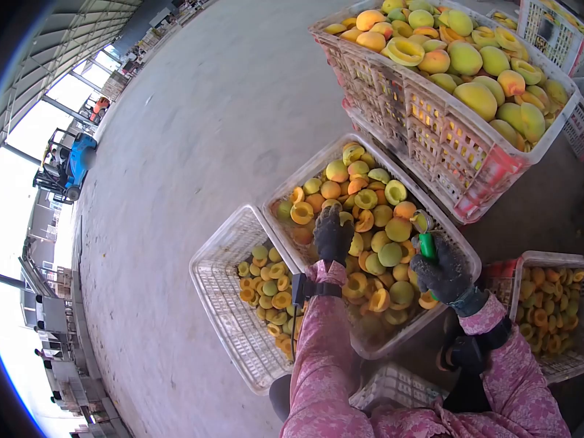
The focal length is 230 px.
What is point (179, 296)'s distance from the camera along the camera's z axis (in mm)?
1150

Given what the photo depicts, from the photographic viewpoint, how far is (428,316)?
411 mm

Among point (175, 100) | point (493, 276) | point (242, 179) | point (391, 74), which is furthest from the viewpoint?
point (175, 100)

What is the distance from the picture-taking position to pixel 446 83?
22.2 centimetres

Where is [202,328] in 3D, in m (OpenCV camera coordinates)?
(-0.476, 0.557, 1.001)

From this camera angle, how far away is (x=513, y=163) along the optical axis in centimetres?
16.5

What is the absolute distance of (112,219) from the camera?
212.6 centimetres

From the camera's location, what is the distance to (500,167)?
0.197 metres

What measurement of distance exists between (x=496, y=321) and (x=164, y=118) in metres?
2.773

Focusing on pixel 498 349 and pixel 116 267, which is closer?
pixel 498 349

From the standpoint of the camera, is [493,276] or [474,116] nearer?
[474,116]

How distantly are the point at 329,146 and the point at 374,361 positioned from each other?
2.463 feet

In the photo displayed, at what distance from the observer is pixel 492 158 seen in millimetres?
202

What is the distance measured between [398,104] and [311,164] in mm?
325

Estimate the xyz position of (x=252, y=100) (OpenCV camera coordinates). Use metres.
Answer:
(-0.278, -0.772, 1.318)

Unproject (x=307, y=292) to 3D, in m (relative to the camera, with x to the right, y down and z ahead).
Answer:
(0.028, 0.145, 0.428)

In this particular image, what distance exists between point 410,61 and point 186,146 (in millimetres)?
1664

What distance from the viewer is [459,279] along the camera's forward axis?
215mm

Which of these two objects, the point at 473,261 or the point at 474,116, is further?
the point at 473,261

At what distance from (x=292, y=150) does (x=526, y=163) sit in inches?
37.71

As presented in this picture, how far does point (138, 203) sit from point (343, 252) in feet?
6.637

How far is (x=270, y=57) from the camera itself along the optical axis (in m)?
1.417

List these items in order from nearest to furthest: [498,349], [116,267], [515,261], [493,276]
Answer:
[498,349]
[515,261]
[493,276]
[116,267]
